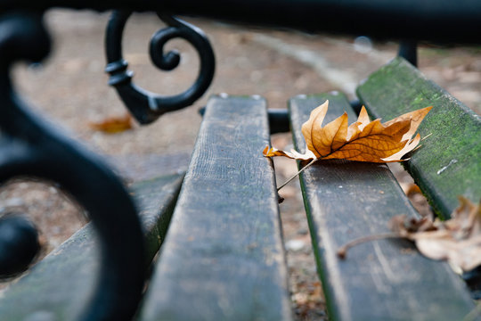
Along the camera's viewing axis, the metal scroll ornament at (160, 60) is 1.07 metres out.
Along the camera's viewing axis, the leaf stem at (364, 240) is 0.57 metres out.
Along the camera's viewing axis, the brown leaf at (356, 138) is 0.68 metres out.
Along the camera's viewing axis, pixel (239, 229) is 0.59 metres out.
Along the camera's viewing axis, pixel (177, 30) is 1.04 metres out.
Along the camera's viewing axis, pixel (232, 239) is 0.58 metres out.
